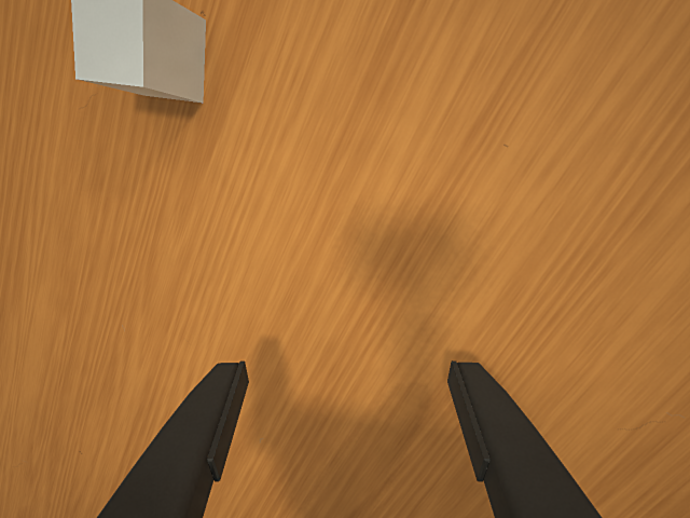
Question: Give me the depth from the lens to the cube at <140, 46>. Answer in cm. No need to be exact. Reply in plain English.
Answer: It's 11 centimetres away.

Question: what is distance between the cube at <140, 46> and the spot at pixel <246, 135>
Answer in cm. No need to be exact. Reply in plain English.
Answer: 4 centimetres

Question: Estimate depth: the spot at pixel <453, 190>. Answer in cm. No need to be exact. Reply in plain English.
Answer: Around 12 centimetres.

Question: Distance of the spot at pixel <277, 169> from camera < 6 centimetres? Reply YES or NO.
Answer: NO.

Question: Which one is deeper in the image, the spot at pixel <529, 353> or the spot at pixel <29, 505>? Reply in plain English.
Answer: The spot at pixel <29, 505> is more distant.

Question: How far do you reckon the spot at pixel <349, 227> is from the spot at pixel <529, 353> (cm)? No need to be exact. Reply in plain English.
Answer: Close to 7 centimetres.

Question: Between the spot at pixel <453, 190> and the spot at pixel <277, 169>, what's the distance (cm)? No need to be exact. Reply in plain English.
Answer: Approximately 6 centimetres.

